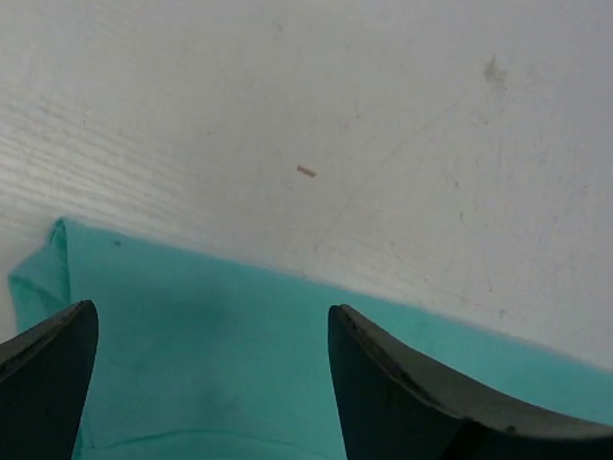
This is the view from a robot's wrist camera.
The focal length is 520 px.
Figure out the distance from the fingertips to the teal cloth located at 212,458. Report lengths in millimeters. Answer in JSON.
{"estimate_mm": 123}
